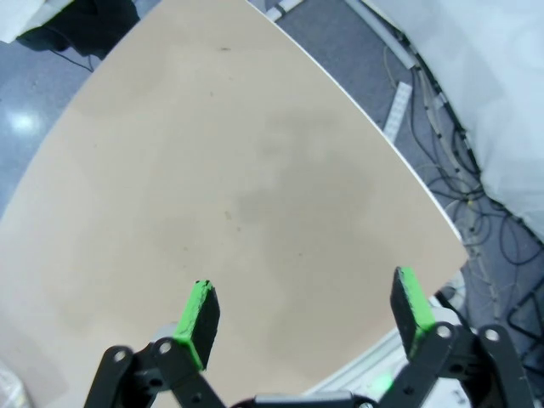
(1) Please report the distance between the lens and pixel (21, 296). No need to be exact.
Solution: approximately 45 cm
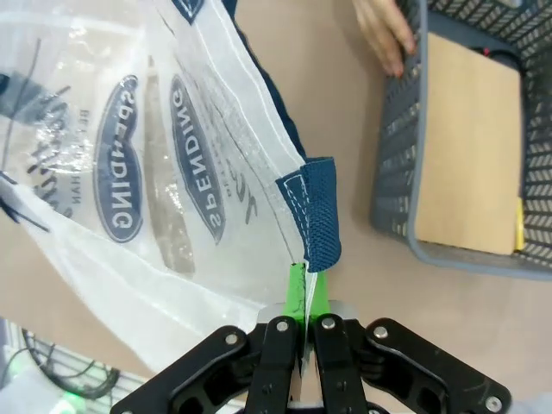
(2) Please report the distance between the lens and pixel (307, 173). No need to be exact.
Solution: approximately 12 cm
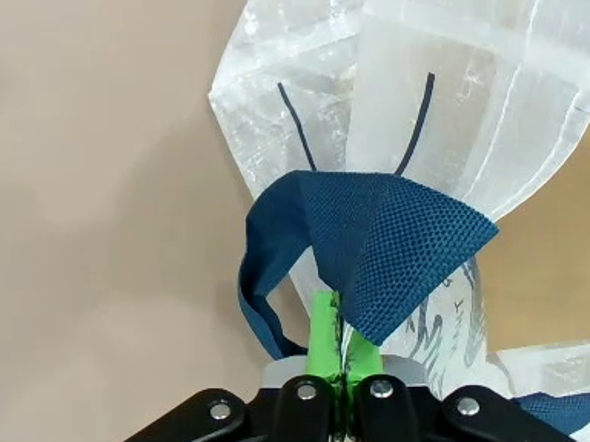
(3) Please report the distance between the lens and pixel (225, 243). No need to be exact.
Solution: approximately 29 cm
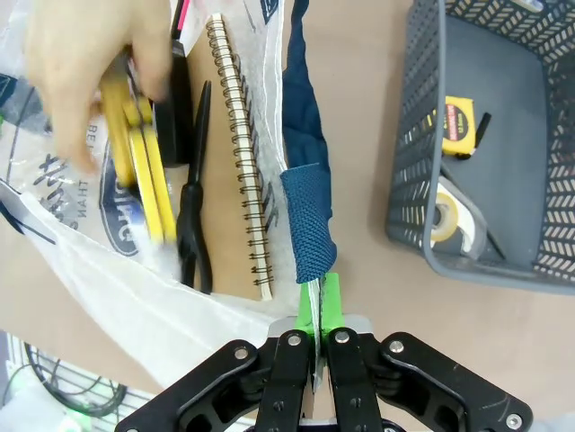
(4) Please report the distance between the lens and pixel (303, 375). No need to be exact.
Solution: approximately 9 cm
